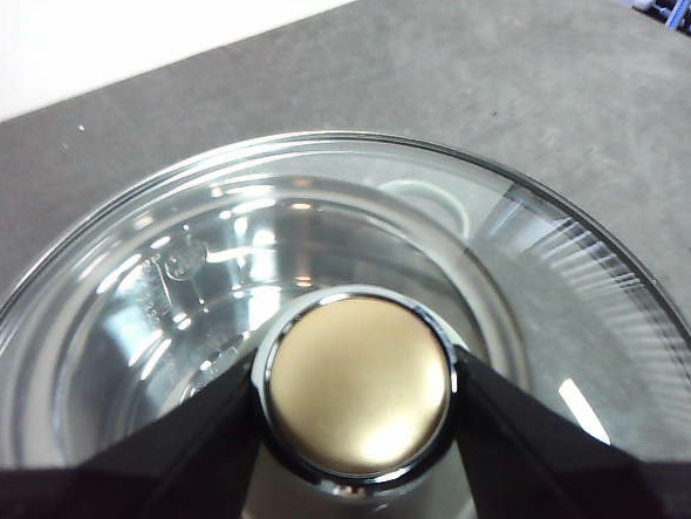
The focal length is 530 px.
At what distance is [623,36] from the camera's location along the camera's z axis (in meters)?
0.728

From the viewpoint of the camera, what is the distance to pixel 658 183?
0.546 m

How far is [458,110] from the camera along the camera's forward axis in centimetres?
60.4

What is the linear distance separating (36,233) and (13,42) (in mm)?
193

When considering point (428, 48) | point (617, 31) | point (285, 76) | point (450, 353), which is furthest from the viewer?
point (617, 31)

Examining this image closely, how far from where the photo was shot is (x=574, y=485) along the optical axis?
0.070 m

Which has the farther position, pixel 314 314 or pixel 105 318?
pixel 105 318

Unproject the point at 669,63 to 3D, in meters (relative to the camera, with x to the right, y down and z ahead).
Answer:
(0.425, -0.257, 0.691)

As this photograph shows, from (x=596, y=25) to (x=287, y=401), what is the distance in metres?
0.819

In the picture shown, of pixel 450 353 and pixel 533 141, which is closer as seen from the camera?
pixel 450 353

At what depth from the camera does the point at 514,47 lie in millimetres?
695

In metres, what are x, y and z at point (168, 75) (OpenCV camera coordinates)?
(-0.202, -0.210, 0.612)

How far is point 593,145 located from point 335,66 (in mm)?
311

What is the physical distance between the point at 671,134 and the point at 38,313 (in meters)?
0.652

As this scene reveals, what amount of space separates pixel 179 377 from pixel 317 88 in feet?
1.592

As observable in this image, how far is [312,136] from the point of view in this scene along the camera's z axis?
0.705ft

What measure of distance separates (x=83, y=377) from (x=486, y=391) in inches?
5.36

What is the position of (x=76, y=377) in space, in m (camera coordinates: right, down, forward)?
(-0.087, 0.039, 0.176)

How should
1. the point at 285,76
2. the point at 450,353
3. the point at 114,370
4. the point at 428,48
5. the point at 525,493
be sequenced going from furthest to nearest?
the point at 428,48, the point at 285,76, the point at 114,370, the point at 450,353, the point at 525,493

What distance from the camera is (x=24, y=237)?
45.8 cm

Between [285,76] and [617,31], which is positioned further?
[617,31]

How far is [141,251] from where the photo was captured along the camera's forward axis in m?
0.192

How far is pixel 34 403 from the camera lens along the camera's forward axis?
16.7 cm
